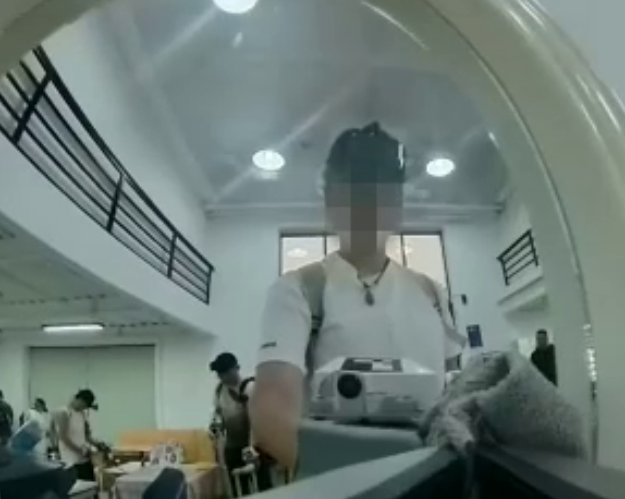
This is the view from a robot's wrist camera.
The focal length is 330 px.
Question: Is point (495, 68) less than 10 cm out from the lens?
Answer: no

Question: Is point (486, 1) more distant from the camera than 8.6 cm?
Answer: yes

Question: Please tell me whether point (536, 16) or point (460, 445) is farther from the camera.
Answer: point (536, 16)

Question: Depth of point (608, 35) from the viewer, in cm?
Answer: 15.4 cm

